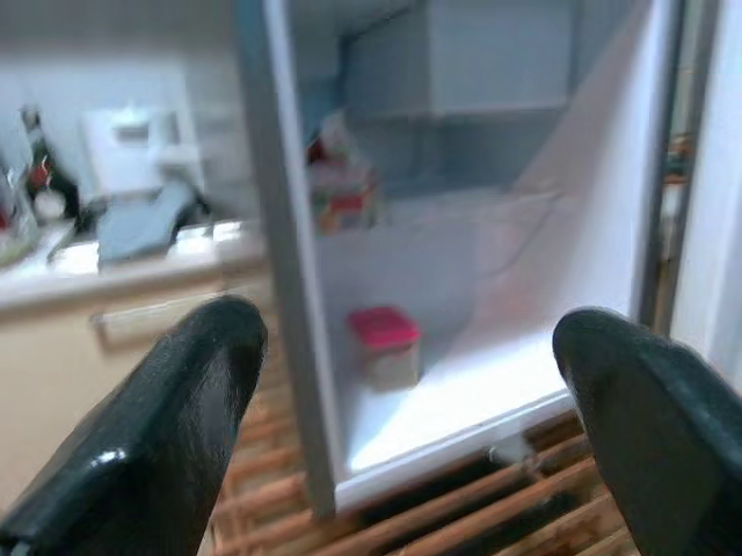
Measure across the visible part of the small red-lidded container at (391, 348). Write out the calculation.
Physical size: about 9.4 cm
Opposite edges: (376, 307), (405, 386)
Size in pixels = sqrt((405 - 376)^2 + (386 - 307)^2) = 84 px
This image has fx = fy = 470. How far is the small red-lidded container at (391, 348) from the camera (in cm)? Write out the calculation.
Distance from the camera = focal length * physical size / size in pixels = 470 * 9.4 / 84 = 52.6 cm
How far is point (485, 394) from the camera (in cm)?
48.8
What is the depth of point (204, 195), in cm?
81.1
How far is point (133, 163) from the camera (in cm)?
89.9
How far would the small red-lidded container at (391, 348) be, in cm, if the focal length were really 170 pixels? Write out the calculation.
Distance from the camera = focal length * physical size / size in pixels = 170 * 9.4 / 84 = 19.0 cm
